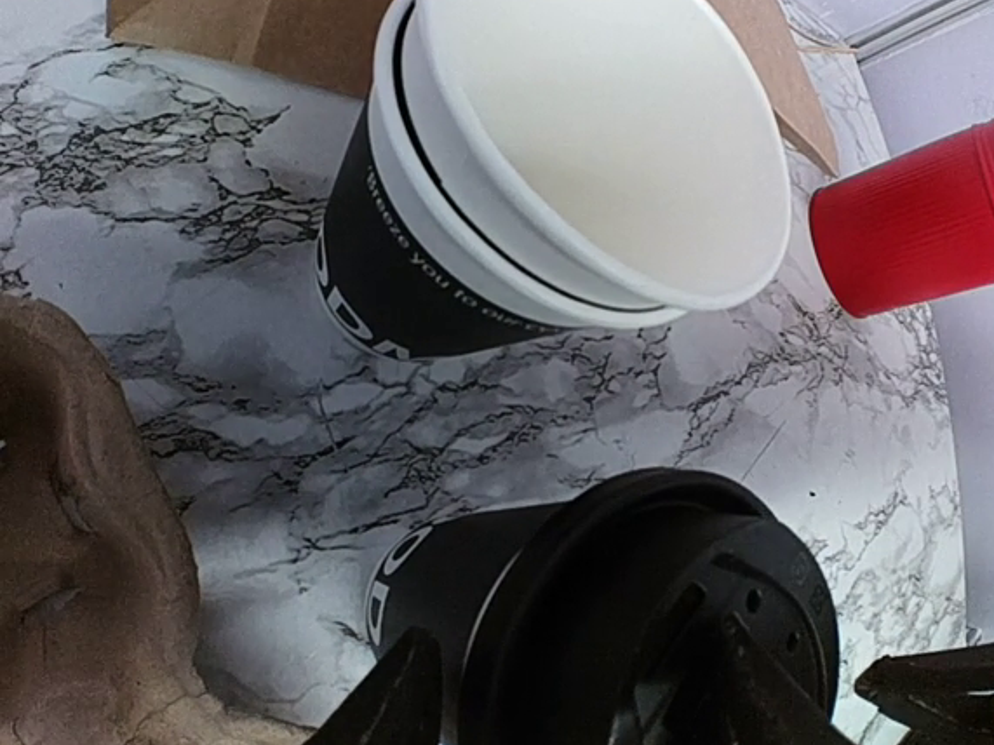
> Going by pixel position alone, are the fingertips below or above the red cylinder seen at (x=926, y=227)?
below
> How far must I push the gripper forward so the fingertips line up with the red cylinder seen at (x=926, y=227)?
approximately 26.4cm
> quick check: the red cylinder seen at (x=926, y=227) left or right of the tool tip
right
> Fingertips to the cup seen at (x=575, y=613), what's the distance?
approximately 1.4cm
